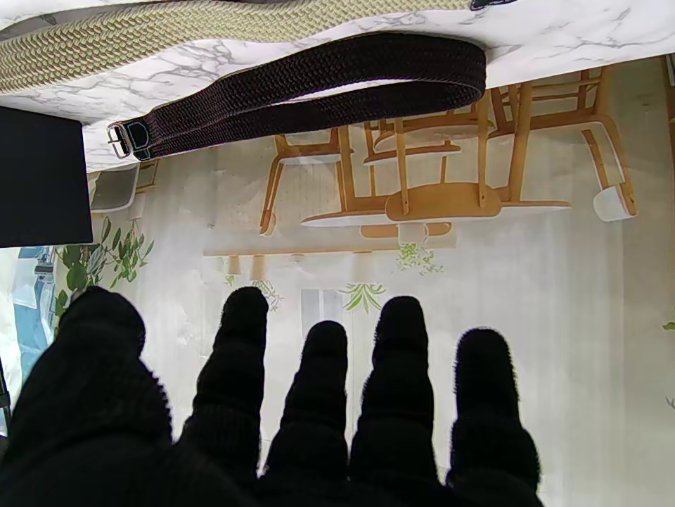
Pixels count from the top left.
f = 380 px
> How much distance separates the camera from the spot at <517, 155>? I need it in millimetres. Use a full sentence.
The spot at <517, 155> lies at roughly 641 millimetres from the camera.
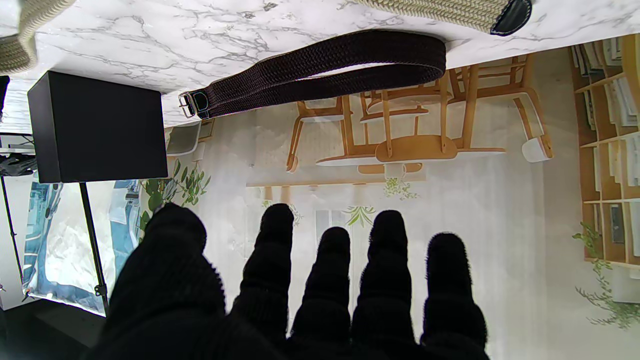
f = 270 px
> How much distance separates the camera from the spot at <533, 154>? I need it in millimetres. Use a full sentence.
The spot at <533, 154> lies at roughly 562 millimetres from the camera.
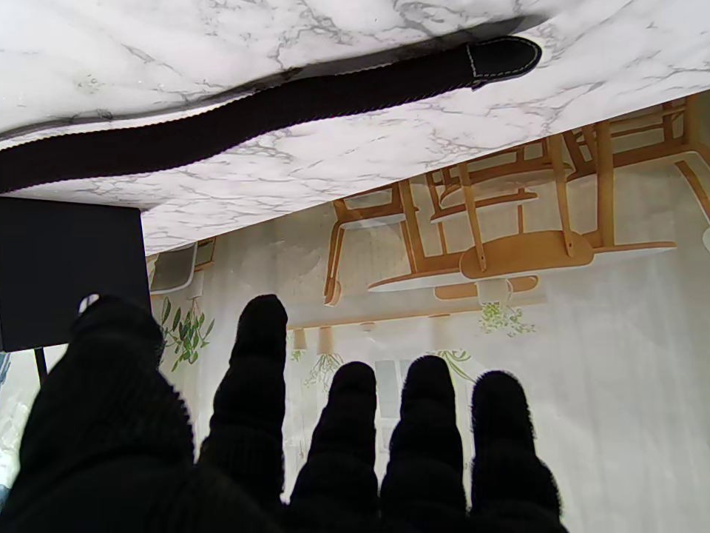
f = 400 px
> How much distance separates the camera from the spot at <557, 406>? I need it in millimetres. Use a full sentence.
The spot at <557, 406> lies at roughly 576 millimetres from the camera.
